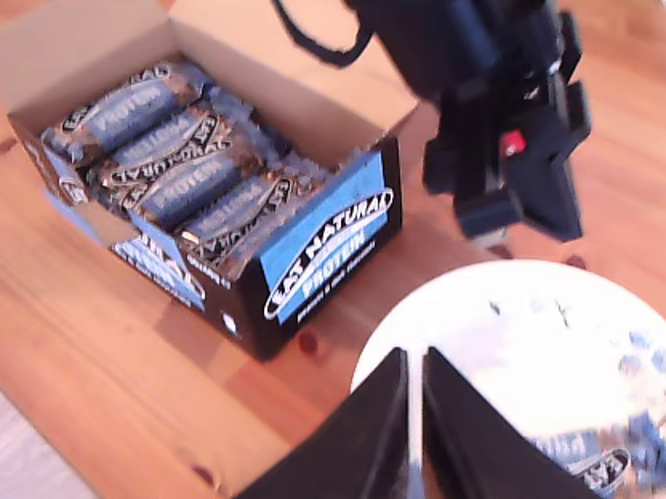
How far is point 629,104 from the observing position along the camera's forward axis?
1.884 feet

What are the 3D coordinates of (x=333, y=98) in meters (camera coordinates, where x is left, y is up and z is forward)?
(0.000, 0.101, 0.480)

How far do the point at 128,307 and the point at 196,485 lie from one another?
14.0cm

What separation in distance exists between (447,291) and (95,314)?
0.237 metres

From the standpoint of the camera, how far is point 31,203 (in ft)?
1.911

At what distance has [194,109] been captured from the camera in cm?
56.8

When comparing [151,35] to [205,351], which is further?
[151,35]

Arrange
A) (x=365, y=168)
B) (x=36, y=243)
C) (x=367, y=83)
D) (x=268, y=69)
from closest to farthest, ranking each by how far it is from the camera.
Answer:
(x=365, y=168)
(x=367, y=83)
(x=268, y=69)
(x=36, y=243)

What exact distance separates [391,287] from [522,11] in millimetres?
284

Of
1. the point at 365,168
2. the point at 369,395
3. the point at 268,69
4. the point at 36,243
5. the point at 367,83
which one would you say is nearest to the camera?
the point at 369,395

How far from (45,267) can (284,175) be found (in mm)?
179

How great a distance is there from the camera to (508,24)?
0.224 meters

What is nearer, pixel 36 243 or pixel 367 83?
pixel 367 83

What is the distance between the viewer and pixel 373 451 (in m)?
0.093

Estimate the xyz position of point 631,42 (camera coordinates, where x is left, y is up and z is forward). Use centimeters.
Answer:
(-26.9, 18.7, 62.7)

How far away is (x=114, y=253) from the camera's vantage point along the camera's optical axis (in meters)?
0.538

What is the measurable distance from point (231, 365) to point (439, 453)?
0.374 metres

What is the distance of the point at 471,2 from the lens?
0.714 feet

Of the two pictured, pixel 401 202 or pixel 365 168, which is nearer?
pixel 365 168

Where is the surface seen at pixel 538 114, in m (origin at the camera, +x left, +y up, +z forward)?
(-0.066, 0.043, 0.225)

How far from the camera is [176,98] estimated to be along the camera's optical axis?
0.567 metres

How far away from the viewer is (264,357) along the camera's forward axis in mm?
456

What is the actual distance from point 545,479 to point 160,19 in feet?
1.798
